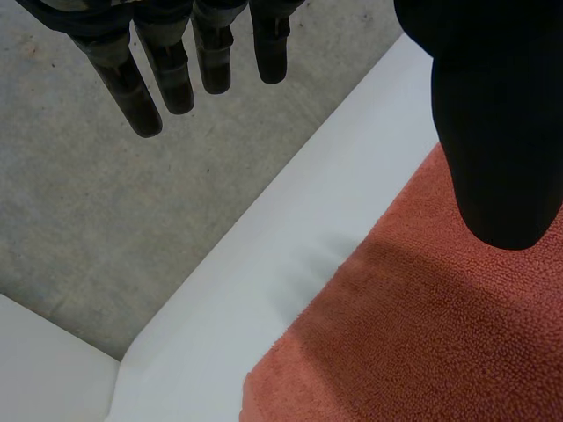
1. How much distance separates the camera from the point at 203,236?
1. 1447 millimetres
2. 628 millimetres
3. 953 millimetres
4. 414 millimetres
2
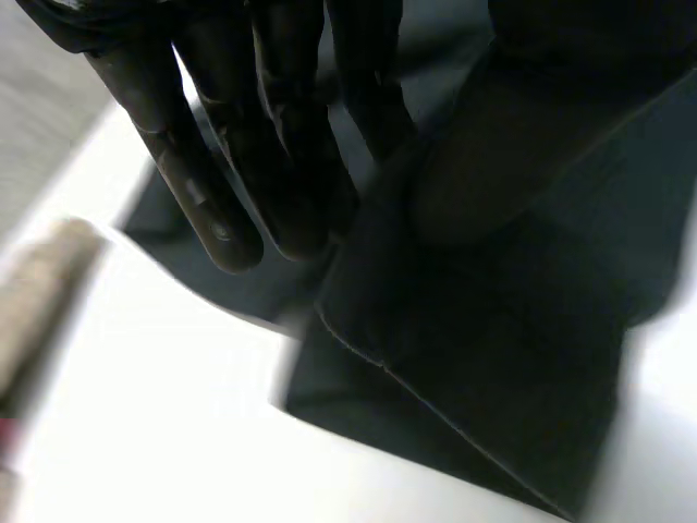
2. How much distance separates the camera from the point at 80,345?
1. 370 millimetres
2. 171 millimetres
1
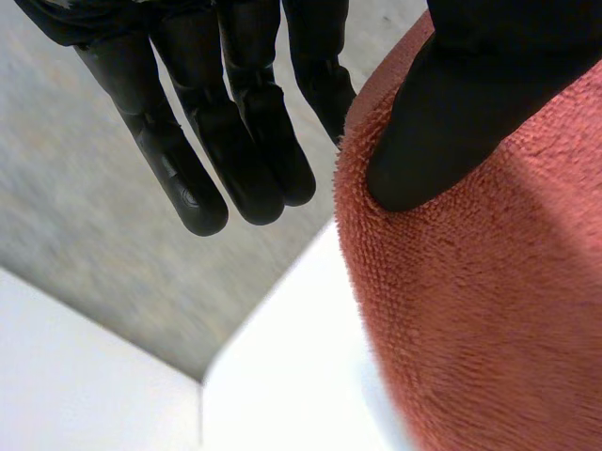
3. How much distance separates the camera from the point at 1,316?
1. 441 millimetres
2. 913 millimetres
1
